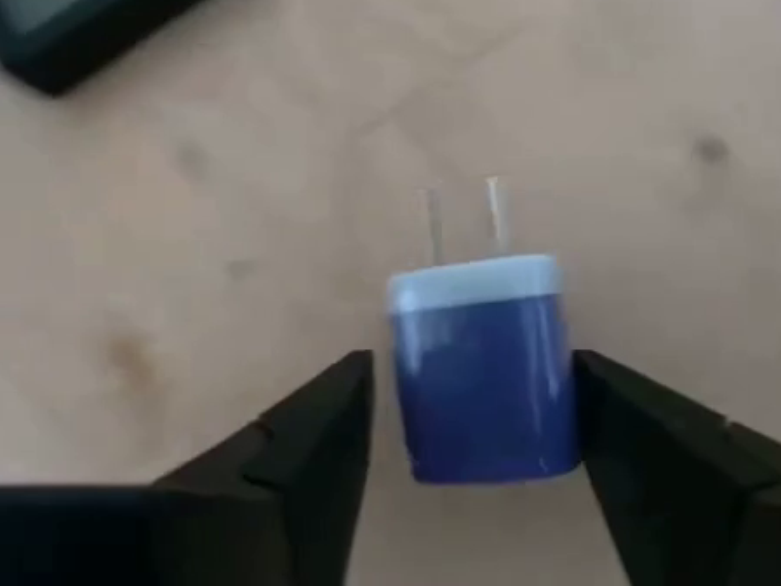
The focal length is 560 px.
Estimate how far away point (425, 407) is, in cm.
8.7
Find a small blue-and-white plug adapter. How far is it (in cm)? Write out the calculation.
Location: (484, 367)
Edges: (394, 342), (561, 323)
Apparent span = sqrt((561 - 394)^2 + (342 - 323)^2) = 168 px
Real span: about 2.6 cm
Depth = focal length * real span / apparent span = 560 * 2.6 / 168 = 8.7 cm
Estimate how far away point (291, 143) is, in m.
0.124
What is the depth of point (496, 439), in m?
0.084
